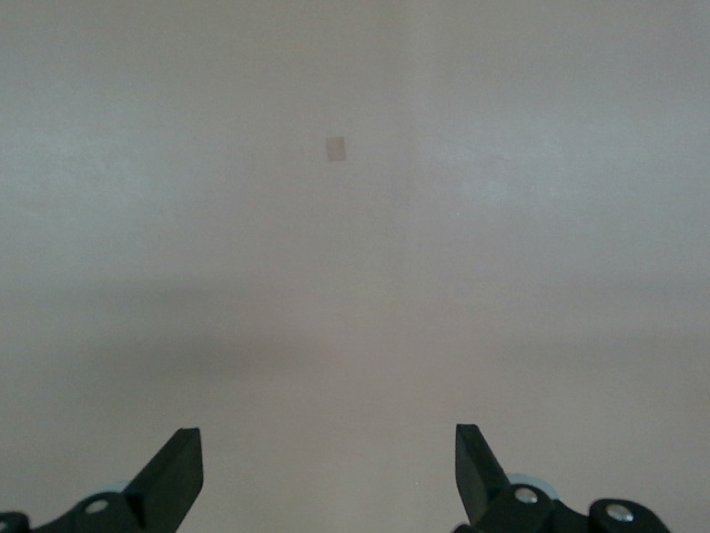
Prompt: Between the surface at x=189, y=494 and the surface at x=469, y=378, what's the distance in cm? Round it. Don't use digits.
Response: fifty centimetres

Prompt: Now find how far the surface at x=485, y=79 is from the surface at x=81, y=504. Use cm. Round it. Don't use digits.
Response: fifty-seven centimetres

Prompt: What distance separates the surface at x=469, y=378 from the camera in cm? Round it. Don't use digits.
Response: fifty-nine centimetres

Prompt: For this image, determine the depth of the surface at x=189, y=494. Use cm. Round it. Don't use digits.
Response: fourteen centimetres

